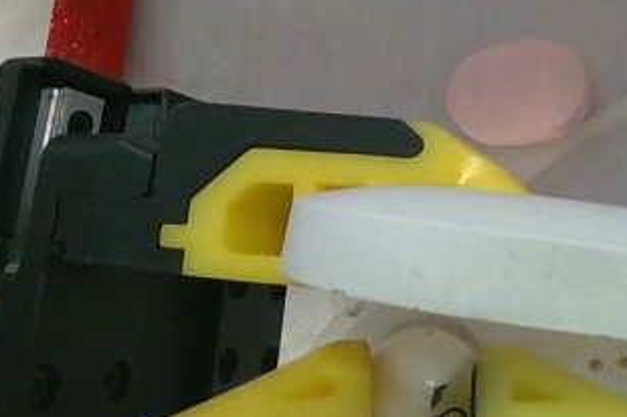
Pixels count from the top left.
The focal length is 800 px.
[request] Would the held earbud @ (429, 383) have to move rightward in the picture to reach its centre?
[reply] no
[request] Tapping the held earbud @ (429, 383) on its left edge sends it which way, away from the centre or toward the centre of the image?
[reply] away from the centre
